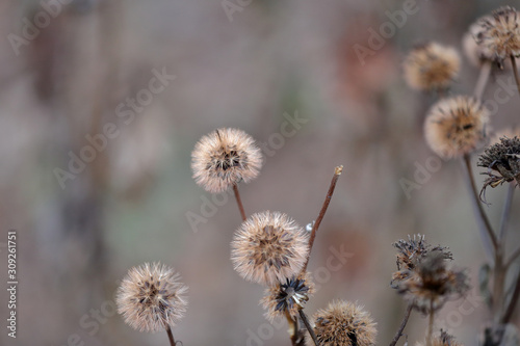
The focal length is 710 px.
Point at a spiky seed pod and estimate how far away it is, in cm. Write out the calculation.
Location: (269, 248)
Edge pixels: (231, 258), (308, 238)
Span in the image = sqrt((308 - 231)^2 + (258 - 238)^2) = 80 px
Real span ≈ 2.0 cm
Depth = focal length * real span / span in the image = 710 * 2.0 / 80 = 17.8 cm
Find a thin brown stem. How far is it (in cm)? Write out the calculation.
Location: (322, 212)
Edge pixels: (302, 271), (339, 166)
Span in the image = sqrt((339 - 302)^2 + (271 - 166)^2) = 111 px
Real span ≈ 2.8 cm
Depth = focal length * real span / span in the image = 710 * 2.8 / 111 = 17.9 cm
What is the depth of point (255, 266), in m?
0.17
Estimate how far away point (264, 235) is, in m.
0.18
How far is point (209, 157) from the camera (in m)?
0.19
